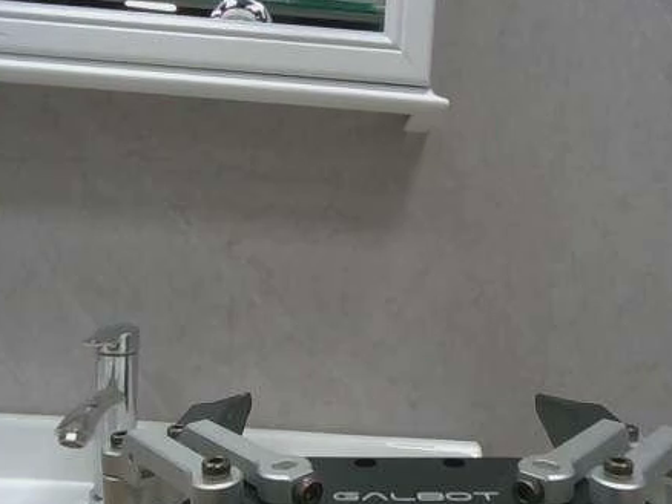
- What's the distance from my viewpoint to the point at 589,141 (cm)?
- About 70.5 centimeters.
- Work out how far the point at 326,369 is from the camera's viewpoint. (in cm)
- About 70.9 centimeters.
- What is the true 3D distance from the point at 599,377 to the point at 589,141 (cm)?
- About 28.7 centimeters.
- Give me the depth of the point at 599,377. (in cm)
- About 71.3 centimeters.
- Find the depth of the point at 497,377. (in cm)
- About 71.2 centimeters.
